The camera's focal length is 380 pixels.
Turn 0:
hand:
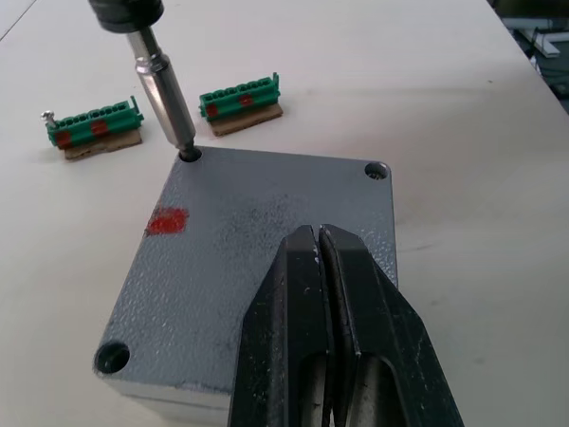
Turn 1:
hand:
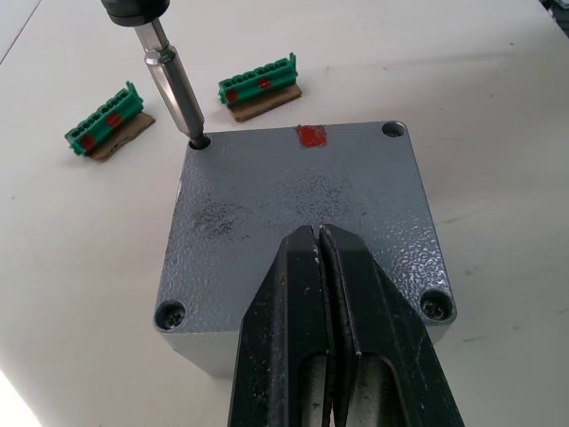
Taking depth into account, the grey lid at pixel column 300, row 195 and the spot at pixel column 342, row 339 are 0.056 m apart.
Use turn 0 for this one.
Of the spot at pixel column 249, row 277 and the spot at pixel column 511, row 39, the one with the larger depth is the spot at pixel column 511, row 39.
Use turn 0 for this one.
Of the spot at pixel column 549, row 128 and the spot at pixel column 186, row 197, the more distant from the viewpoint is the spot at pixel column 549, row 128.
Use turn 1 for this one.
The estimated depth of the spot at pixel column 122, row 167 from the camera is 0.198 m.
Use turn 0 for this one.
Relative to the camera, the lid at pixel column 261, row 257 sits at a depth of 0.100 m.
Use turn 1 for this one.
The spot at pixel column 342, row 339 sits 0.063 m from the camera.
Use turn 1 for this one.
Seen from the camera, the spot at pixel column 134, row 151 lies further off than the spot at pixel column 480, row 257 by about 0.051 m.
